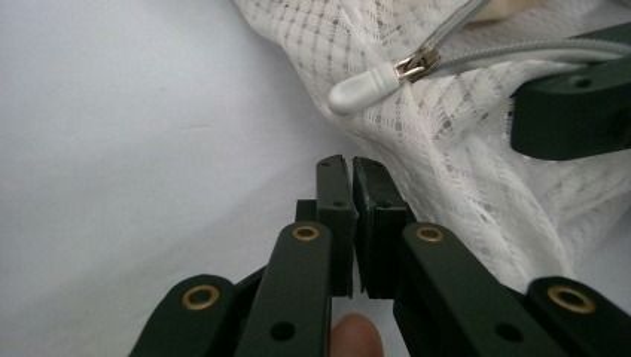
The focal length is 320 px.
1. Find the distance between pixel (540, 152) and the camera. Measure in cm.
11.5 cm
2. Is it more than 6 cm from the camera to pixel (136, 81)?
yep
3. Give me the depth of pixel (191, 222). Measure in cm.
10.4 cm
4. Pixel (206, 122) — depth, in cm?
12.2 cm
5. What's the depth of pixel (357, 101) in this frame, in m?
0.101 m
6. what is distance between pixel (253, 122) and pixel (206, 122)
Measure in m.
0.018 m
